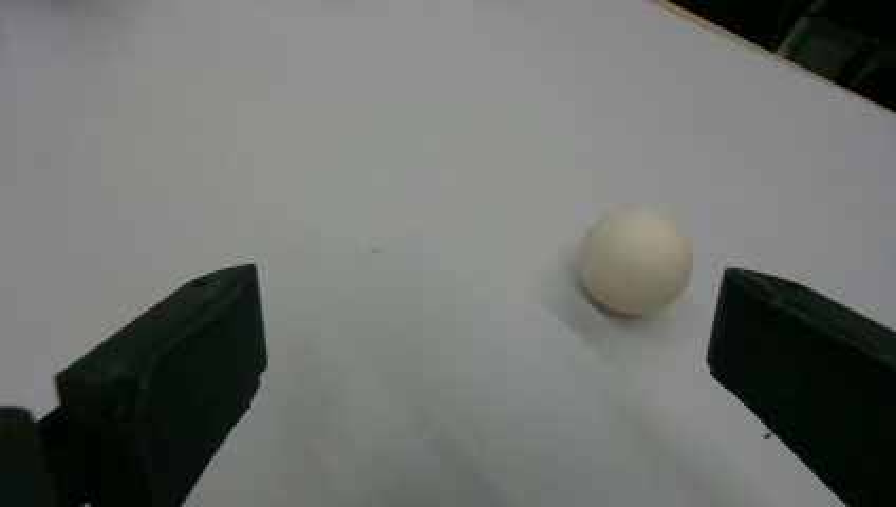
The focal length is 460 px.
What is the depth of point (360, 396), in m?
0.142
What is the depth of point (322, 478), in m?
0.126
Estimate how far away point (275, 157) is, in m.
0.205
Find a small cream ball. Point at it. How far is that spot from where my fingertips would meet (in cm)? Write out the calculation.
Where the fingertips would meet: pixel (483, 279), depth ≈ 11.2 cm
Small cream ball: pixel (637, 258), depth ≈ 15.9 cm
Ahead = object depth - fingertip depth = 15.9 - 11.2 = 4.7 cm
Right of the fingertips ≈ 5.7 cm
Down from the fingertips ≈ -0.5 cm
Total distance = √(ahead² + right² + down²) = √(4.7² + 5.7² + (-0.5)²) = 7.4 cm
